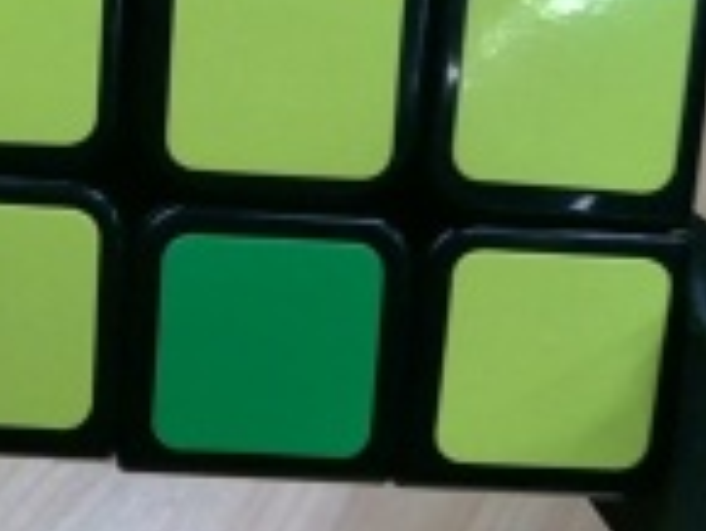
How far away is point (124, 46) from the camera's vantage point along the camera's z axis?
2.95 inches

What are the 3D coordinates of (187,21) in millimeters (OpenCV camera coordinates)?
(-12, -17, 75)

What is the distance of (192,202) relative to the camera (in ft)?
0.26

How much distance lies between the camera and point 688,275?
0.09 meters

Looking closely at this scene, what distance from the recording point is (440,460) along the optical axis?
0.09 meters

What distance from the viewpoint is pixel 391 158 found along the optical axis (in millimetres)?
80

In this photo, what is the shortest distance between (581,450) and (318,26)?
0.125ft

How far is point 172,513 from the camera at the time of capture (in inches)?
8.02

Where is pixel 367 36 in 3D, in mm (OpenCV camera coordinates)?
(1, -16, 77)

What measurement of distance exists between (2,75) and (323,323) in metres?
0.03

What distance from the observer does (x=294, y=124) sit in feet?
0.26

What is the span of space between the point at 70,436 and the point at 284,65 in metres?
0.03

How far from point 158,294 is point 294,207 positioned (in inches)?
0.47

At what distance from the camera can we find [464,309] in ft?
0.27

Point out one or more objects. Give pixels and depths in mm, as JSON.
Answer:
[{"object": "cube", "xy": [275, 124], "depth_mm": 78}]
